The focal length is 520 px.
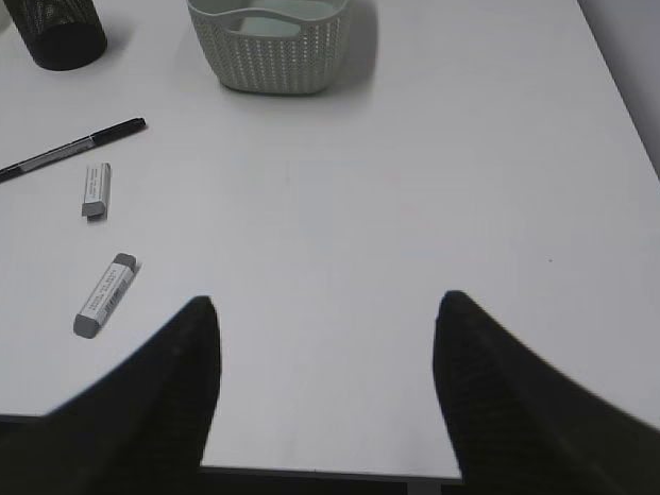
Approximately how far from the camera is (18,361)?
363mm

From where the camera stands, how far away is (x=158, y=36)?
581mm

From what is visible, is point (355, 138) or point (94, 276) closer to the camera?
point (94, 276)

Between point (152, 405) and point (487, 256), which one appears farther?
point (487, 256)

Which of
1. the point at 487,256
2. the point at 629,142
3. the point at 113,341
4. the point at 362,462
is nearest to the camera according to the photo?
the point at 362,462

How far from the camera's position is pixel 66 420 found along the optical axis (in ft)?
0.24

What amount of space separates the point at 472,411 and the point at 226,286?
316 millimetres

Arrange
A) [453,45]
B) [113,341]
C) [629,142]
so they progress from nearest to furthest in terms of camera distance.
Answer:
[113,341] < [629,142] < [453,45]

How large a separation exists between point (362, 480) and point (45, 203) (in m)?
0.34

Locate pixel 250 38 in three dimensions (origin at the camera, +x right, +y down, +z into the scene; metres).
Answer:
(-0.071, -0.186, 0.460)

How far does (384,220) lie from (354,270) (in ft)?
0.18

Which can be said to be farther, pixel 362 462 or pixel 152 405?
pixel 362 462

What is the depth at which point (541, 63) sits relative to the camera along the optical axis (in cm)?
55.4

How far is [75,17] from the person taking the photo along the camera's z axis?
20.39 inches

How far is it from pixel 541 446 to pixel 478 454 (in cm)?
2.9

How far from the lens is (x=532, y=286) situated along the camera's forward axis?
39.7 cm

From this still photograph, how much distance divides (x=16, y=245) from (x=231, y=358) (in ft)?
0.67

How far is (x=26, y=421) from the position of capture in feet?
1.13

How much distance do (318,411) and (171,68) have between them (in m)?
0.39

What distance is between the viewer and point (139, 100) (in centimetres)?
51.9

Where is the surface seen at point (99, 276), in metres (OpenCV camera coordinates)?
(-0.175, 0.022, 0.402)

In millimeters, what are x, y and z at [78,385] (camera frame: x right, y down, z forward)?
(-167, 91, 354)

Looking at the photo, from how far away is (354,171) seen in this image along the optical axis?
18.31 inches
